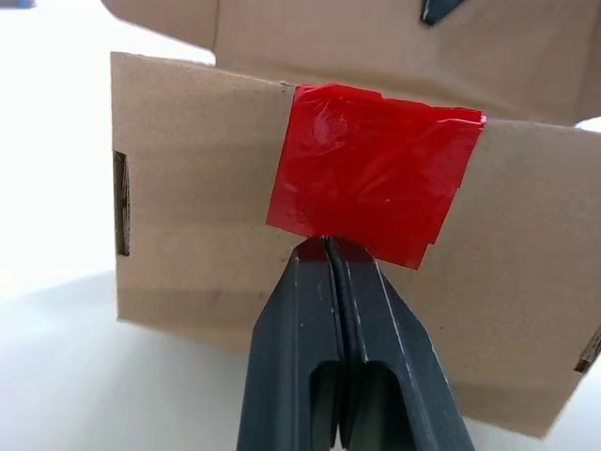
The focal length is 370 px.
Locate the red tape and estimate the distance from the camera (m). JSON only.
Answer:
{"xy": [374, 173], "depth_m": 0.088}

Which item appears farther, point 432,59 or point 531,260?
point 432,59

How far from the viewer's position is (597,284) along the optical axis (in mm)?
87

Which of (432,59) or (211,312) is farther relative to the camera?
(432,59)

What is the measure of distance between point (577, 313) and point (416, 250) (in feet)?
0.139

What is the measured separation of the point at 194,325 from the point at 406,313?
0.073 metres

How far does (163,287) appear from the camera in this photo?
113 mm

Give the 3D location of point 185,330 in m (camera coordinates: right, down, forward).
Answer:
(-0.036, 0.033, 0.116)

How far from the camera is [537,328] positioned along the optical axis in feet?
0.307

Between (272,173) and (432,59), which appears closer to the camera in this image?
(272,173)

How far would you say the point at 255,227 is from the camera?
0.101 meters

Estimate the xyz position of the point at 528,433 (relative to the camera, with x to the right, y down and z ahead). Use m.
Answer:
(0.063, 0.058, 0.101)

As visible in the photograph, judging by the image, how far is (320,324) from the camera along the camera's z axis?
0.062m

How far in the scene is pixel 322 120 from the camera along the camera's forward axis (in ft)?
0.285

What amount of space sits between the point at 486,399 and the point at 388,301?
6.3 cm

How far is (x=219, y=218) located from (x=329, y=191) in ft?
0.106

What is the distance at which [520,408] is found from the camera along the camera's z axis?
3.98 inches

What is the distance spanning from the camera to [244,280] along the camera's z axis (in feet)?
0.345
